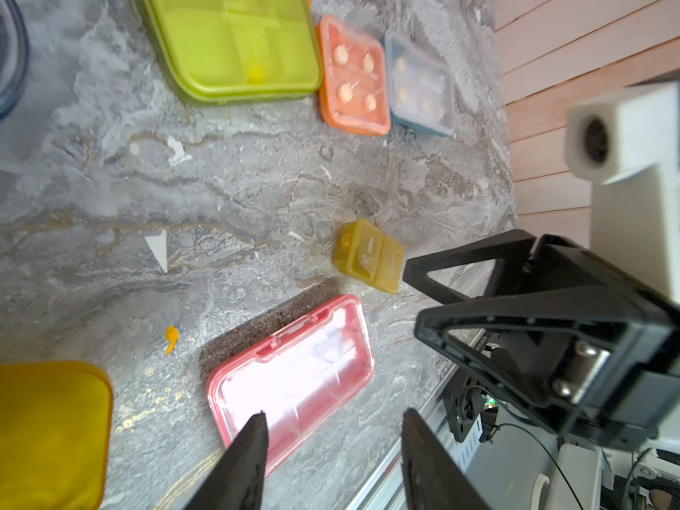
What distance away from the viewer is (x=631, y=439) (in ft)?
0.41

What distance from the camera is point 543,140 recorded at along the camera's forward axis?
1.762 feet

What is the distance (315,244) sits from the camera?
21.1 centimetres

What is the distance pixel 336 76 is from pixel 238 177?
100mm

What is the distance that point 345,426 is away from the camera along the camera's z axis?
0.745ft

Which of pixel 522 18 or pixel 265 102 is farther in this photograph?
pixel 522 18

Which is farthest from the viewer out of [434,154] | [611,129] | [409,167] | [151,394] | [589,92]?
[589,92]

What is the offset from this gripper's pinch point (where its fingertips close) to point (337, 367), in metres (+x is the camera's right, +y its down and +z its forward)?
(0.000, 0.020, 0.102)

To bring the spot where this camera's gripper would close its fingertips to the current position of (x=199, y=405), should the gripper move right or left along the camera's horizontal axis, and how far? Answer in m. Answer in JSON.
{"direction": "left", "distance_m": 0.076}

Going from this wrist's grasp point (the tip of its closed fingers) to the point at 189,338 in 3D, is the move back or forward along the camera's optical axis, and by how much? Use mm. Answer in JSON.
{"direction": "forward", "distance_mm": 58}

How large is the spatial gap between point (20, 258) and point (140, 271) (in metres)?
0.04

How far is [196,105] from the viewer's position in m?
0.16

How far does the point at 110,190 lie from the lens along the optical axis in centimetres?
13.1

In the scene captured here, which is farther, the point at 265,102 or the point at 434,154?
the point at 434,154

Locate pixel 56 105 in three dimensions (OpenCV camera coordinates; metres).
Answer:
(-0.121, -0.060, 0.120)

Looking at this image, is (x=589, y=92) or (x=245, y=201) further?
(x=589, y=92)

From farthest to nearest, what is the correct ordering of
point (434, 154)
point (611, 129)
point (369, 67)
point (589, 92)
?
point (589, 92), point (434, 154), point (369, 67), point (611, 129)

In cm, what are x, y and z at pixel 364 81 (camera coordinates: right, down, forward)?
(1.8, -12.4, 22.1)

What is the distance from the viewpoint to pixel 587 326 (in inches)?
4.69

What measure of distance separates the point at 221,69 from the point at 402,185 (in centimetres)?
18.6

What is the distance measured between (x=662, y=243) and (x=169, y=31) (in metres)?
0.23

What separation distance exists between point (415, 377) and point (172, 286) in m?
0.24

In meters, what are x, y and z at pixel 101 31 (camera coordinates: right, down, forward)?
(-0.110, -0.097, 0.131)

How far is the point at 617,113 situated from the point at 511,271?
0.299 ft

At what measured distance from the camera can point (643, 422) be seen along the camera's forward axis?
0.391ft

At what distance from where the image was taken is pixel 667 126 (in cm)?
10.7

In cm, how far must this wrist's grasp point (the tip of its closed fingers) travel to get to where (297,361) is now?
8.5
